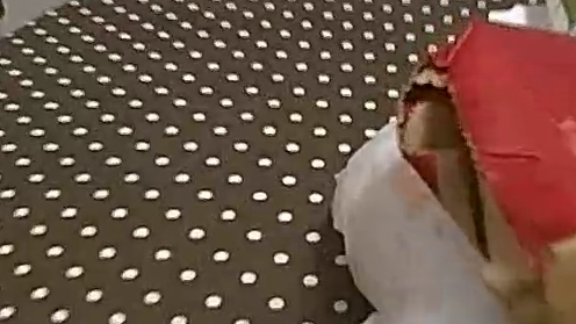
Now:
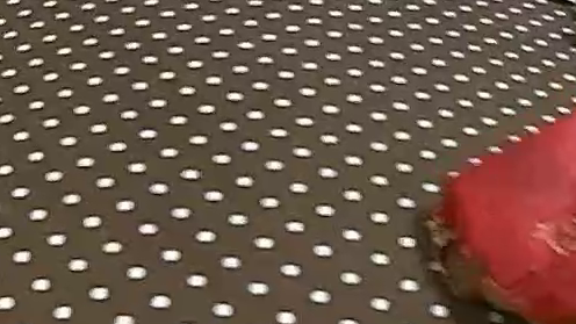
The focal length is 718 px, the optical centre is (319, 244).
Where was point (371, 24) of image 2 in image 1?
[276, 106]
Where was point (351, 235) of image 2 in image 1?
out of view
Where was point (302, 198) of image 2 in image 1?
out of view
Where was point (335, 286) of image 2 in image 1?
out of view
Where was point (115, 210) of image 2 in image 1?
out of view
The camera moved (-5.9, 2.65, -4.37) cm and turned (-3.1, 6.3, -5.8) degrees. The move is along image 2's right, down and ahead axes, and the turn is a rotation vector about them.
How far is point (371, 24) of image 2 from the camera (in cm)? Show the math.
Same point in image 1: (276, 106)
Lens distortion: too large to triangulate
Depth ≈ 29.2 cm
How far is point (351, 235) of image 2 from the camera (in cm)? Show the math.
Same point in image 1: out of view, so can't triangulate
Depth ≈ 21.7 cm
